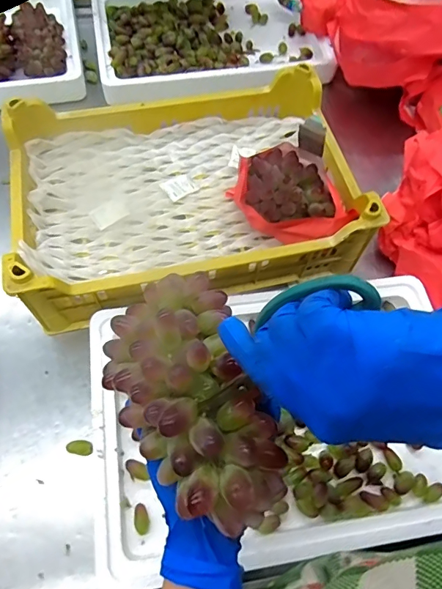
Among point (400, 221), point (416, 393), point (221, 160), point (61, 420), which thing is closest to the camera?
point (416, 393)

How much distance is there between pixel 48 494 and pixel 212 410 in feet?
1.038

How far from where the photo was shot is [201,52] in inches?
29.97

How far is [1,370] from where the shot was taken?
0.540m

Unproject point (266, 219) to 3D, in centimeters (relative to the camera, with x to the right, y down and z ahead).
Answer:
(5.9, -9.8, 54.0)

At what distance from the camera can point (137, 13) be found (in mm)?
791

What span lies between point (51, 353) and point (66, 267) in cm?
11.6

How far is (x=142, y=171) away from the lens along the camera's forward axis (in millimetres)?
635

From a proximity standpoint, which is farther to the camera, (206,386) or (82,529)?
(82,529)

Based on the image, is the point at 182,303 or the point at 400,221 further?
the point at 400,221

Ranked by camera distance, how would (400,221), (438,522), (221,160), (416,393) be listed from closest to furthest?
(416,393)
(438,522)
(400,221)
(221,160)

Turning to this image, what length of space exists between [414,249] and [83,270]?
45.1 cm

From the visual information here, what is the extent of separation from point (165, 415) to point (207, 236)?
15.24 inches

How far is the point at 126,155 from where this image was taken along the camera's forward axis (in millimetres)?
638

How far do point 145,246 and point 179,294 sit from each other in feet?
0.896

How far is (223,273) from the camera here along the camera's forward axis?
1.837 ft

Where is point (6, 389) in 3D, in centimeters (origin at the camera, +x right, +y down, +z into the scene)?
(-27.4, 12.1, 53.0)

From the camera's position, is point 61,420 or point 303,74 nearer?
point 61,420

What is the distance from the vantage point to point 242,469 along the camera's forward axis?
0.242m

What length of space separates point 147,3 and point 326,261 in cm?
66.1

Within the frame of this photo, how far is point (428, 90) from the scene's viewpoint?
67.4 cm

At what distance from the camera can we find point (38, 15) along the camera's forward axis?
0.713 m

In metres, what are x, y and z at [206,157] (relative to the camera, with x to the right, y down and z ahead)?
(-0.023, -0.215, 0.651)
